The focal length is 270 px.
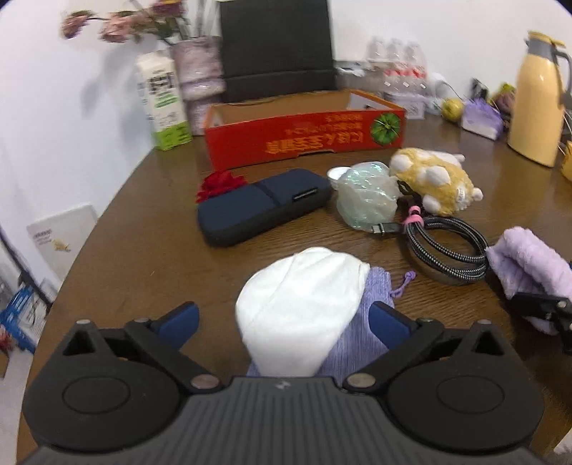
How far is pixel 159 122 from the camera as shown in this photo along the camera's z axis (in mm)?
494

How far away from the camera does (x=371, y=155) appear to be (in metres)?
0.394

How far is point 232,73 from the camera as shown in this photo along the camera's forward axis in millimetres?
510

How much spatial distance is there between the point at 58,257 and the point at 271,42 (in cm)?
112.6

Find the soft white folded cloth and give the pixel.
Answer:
[301, 303]

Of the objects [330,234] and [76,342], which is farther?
[330,234]

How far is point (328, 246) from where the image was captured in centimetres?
23.6

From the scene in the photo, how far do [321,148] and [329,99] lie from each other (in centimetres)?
24.1

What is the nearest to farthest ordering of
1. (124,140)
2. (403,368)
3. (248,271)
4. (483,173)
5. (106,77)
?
(403,368), (248,271), (483,173), (106,77), (124,140)

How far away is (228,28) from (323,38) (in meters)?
0.213

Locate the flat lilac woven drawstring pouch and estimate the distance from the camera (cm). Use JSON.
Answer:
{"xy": [361, 343], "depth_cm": 15.1}

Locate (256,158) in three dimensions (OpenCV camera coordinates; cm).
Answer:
(-4.2, -11.9, 38.8)

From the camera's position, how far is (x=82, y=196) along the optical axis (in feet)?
2.371

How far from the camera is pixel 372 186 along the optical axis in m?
0.221

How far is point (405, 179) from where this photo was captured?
0.821 feet

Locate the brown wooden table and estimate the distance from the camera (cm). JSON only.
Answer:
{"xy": [142, 251], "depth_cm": 26.0}

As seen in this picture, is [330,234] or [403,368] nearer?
[403,368]

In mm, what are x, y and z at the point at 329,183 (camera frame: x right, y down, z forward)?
(47, -57, 271)

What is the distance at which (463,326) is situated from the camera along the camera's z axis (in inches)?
6.06

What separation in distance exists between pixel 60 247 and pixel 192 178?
88.9 centimetres
